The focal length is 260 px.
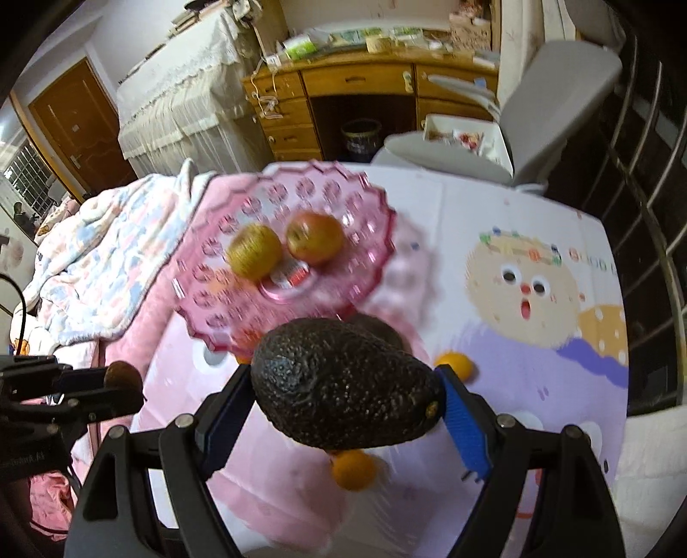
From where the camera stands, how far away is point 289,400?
0.092 meters

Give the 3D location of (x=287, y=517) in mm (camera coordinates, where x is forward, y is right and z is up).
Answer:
(197, -59, -233)

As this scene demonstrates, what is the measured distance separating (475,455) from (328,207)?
0.333 m

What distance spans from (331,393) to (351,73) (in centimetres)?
117.5

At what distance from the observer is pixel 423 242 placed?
0.324 meters

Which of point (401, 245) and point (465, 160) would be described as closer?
point (401, 245)

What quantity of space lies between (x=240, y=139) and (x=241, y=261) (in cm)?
131.2

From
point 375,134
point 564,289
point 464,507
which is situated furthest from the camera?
point 375,134

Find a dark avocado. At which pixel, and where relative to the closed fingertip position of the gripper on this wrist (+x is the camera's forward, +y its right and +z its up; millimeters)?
[344, 386], offset (-37, -1, 3)

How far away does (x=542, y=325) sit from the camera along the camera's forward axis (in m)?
0.243

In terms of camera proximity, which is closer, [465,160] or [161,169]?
[465,160]

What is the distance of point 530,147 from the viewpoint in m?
0.370

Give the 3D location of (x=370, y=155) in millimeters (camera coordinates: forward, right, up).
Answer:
(1348, 147, 806)

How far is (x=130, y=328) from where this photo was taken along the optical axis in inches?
20.65

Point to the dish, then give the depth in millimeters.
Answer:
[206,309], 279 millimeters

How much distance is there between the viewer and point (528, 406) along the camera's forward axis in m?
0.208

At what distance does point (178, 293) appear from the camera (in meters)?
0.272

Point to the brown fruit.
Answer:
(123, 376)

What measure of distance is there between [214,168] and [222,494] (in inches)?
67.89

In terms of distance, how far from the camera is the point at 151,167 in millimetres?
1497
